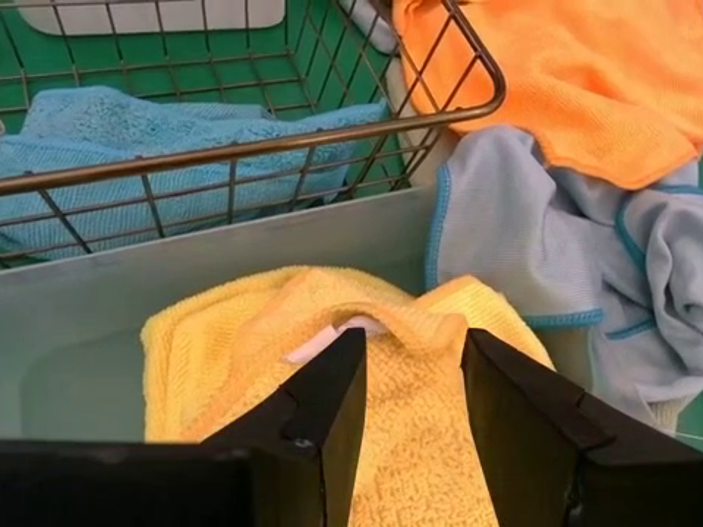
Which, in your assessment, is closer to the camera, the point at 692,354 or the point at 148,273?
the point at 148,273

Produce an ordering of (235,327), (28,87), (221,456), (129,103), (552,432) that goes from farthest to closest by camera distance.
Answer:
1. (28,87)
2. (129,103)
3. (235,327)
4. (552,432)
5. (221,456)

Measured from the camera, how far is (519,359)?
8.6 centimetres

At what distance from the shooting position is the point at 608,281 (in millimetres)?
296

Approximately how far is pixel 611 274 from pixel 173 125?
0.892 feet

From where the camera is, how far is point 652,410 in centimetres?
23.9

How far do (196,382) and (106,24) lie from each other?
0.264 meters

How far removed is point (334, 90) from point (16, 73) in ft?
0.667

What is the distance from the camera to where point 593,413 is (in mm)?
66

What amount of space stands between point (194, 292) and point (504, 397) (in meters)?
0.178

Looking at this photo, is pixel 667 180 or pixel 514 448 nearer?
pixel 514 448

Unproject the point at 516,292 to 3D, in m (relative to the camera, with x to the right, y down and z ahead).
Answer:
(0.076, 0.013, 0.216)

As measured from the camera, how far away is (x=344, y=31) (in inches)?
13.96

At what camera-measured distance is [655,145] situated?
304 millimetres

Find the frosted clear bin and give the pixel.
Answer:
[47, 352]

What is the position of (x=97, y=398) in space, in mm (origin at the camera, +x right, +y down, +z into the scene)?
(-118, 63, 219)

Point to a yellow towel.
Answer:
(273, 325)

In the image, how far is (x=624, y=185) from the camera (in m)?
0.285

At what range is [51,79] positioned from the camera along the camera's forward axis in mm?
300
